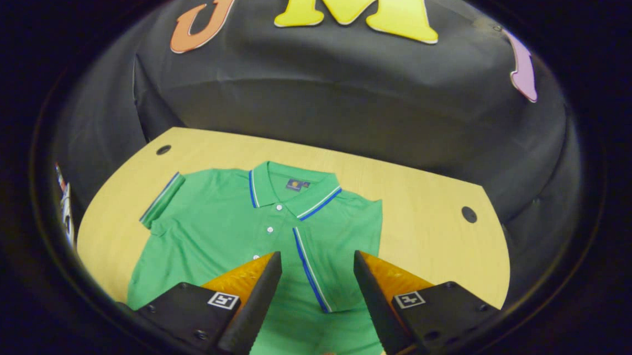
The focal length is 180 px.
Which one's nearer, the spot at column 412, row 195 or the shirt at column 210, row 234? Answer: the shirt at column 210, row 234
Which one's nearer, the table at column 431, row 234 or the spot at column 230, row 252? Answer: the spot at column 230, row 252
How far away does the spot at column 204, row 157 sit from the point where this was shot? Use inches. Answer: around 14.6 inches
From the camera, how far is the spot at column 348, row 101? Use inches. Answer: around 13.7 inches
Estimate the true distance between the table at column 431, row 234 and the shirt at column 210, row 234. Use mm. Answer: around 367 millimeters
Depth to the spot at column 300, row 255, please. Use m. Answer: around 0.215 meters
